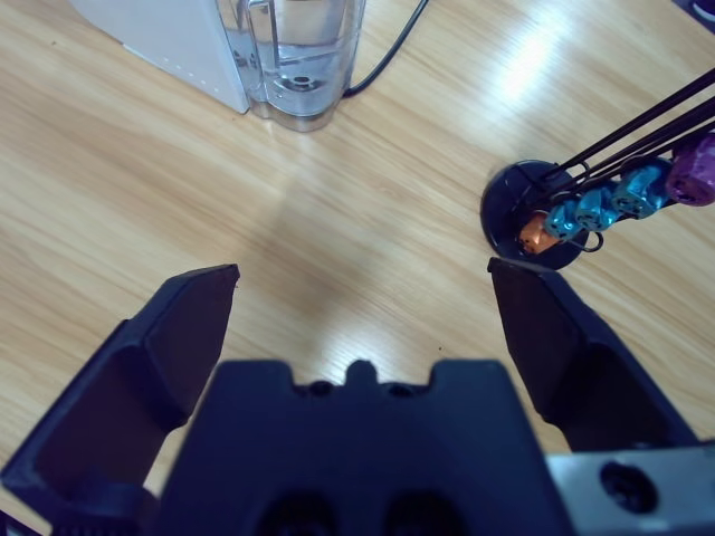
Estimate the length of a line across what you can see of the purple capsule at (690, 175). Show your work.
True size ≈ 3.0 cm
Edges: (690, 144), (690, 204)
Size in pixels = 204 − 144 = 60 px
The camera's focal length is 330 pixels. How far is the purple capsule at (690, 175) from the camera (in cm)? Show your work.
Depth = focal length × true size / size in pixels = 330 × 3.0 / 60 = 16.5 cm
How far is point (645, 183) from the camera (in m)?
0.183
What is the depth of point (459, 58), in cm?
33.2
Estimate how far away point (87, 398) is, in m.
0.062
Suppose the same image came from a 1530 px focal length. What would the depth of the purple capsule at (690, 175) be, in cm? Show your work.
Depth = focal length × true size / size in pixels = 1530 × 3.0 / 60 = 76.5 cm
